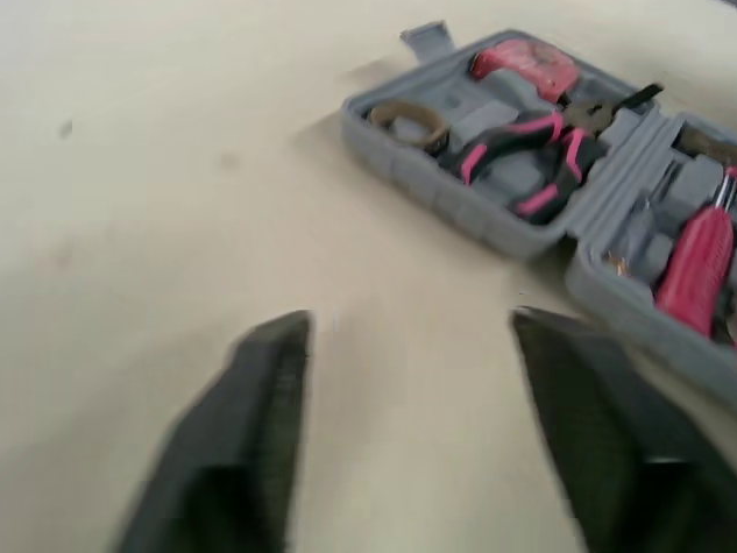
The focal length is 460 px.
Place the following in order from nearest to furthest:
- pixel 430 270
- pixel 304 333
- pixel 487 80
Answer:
pixel 304 333
pixel 430 270
pixel 487 80

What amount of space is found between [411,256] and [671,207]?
0.478ft

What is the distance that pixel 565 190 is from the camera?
211 millimetres

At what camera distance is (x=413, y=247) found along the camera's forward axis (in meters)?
0.192

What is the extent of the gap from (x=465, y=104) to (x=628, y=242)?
0.124m

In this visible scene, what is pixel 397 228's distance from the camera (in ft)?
0.647

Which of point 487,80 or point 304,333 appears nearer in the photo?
point 304,333

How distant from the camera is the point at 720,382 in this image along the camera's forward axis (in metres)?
0.163

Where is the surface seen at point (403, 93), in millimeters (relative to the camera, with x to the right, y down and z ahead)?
(19, -98, 244)

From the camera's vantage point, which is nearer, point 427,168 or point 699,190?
point 427,168

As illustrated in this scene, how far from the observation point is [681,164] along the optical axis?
255 millimetres

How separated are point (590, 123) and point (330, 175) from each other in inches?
6.31

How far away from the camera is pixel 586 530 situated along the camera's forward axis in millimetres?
73

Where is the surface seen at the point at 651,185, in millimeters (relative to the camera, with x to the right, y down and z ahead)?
(147, -47, 233)

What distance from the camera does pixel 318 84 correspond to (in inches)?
10.31

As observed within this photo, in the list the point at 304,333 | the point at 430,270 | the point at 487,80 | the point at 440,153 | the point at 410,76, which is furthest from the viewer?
the point at 487,80

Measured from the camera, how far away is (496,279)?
190mm

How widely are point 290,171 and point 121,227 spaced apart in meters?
0.074

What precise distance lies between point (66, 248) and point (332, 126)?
0.134m

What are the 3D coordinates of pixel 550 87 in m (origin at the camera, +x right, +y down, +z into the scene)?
(0.113, -0.117, 0.279)

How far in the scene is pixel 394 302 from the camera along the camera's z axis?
0.565ft

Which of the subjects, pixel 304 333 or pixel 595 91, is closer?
pixel 304 333

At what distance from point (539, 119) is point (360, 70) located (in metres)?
0.113
